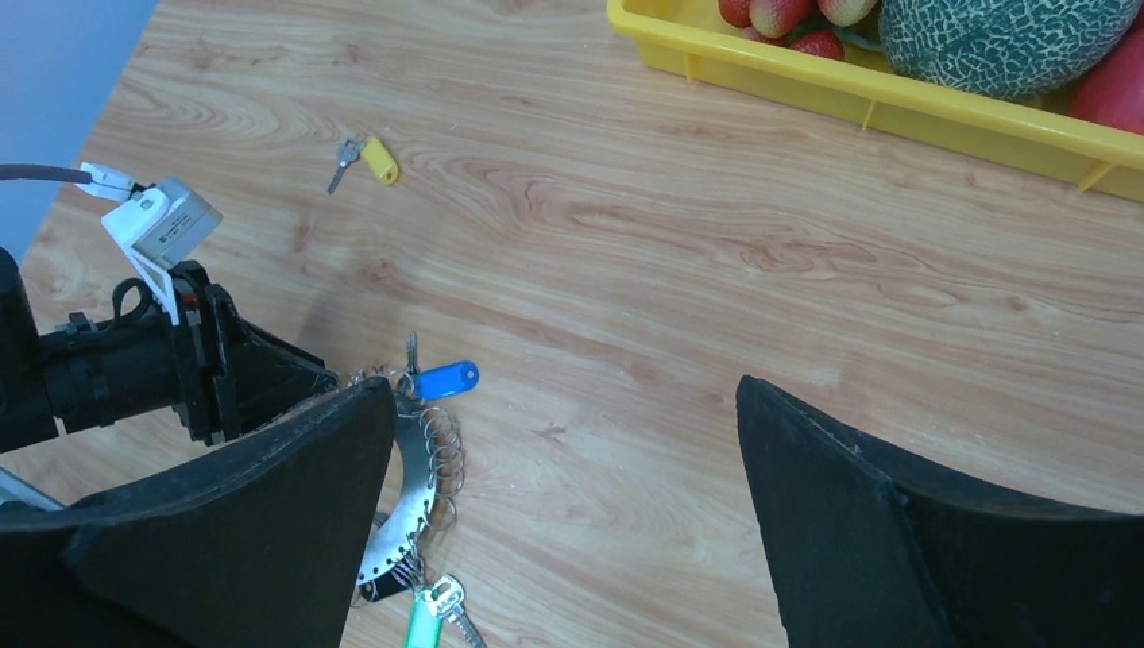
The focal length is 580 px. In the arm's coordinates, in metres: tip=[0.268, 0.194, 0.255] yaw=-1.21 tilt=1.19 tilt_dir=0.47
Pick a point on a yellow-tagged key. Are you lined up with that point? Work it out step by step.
Yellow-tagged key: at (383, 165)
Where the gripper would land, going straight down: (656, 454)
Gap right in the image ~ -0.213 m
Gap up in the image ~ 0.237 m
Image right, in the arm's axes = (cos(yaw), sin(yaw)) = (cos(-1.21), sin(-1.21)) = (0.353, -0.936)
Image up, in the arm's axes = (-sin(yaw), cos(yaw)) = (0.936, 0.353)
Move = gap right * image right + gap up * image up = -0.213 * (0.353, -0.936) + 0.237 * (0.936, 0.353) = (0.147, 0.283) m
New position = tip + move = (0.268, 0.194) + (0.147, 0.283) = (0.415, 0.477) m
Length of the move = sqrt(0.147**2 + 0.283**2) = 0.319 m
Lined up (within 0.02 m)? 0.319 >= 0.02, so no
